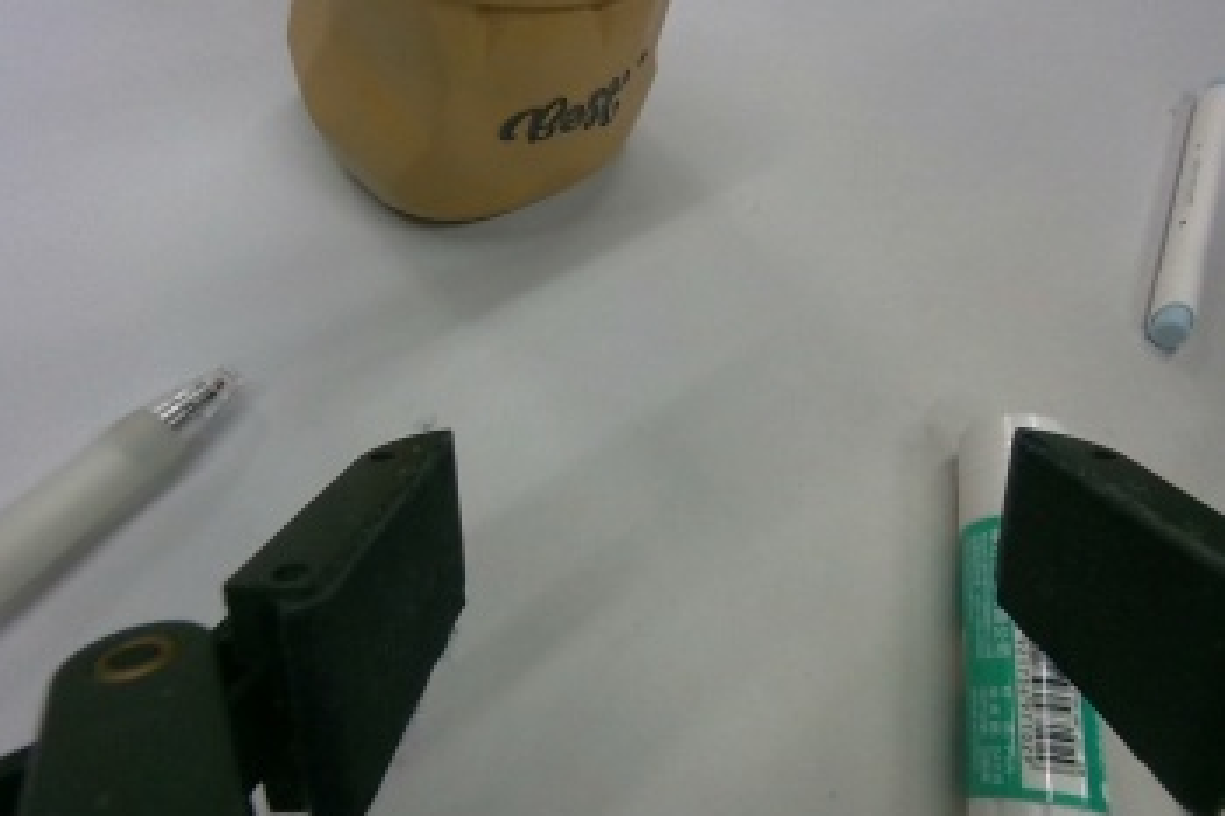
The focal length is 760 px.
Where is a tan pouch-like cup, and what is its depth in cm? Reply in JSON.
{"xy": [474, 96], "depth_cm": 15.0}
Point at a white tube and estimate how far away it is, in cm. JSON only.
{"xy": [1034, 744], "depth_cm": 14.2}
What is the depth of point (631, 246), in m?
0.197
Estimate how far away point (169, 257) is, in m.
0.162
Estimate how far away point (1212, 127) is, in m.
0.279
